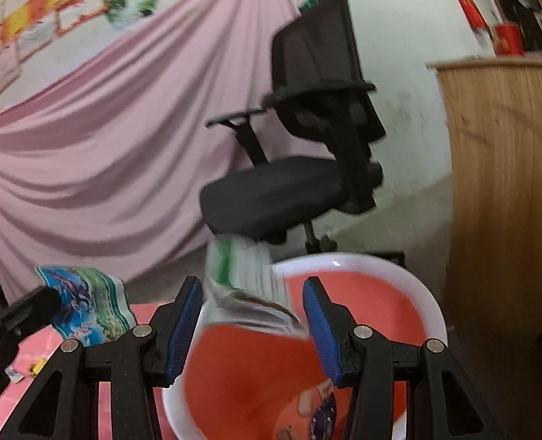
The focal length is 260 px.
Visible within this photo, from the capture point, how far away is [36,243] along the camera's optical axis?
2.604 feet

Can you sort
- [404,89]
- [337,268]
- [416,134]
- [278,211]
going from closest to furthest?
1. [337,268]
2. [278,211]
3. [404,89]
4. [416,134]

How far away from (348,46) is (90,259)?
1.22 meters

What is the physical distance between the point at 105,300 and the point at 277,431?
401 mm

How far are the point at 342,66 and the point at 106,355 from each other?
67.4 centimetres

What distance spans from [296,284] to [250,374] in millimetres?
150

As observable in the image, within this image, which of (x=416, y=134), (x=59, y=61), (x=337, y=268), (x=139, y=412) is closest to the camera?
(x=139, y=412)

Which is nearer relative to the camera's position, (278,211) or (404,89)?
(278,211)

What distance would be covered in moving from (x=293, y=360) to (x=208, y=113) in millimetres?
909

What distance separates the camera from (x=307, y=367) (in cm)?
38.4

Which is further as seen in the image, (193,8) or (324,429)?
(193,8)

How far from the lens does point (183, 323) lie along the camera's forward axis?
0.08 m

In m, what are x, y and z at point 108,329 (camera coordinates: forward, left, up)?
(0.126, 0.101, -0.070)

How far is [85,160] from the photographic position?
811mm

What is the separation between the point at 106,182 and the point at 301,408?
997mm

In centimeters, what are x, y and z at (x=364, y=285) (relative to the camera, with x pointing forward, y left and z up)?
(28.9, -11.5, -7.9)

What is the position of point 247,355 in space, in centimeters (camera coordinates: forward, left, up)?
(31.3, 2.9, -18.5)

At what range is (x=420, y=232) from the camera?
1.09 metres

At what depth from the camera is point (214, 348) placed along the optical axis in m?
0.28

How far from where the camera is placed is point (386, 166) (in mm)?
1298

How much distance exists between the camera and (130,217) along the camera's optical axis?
925 mm

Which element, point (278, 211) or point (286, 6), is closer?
point (278, 211)

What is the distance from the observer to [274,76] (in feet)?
2.66
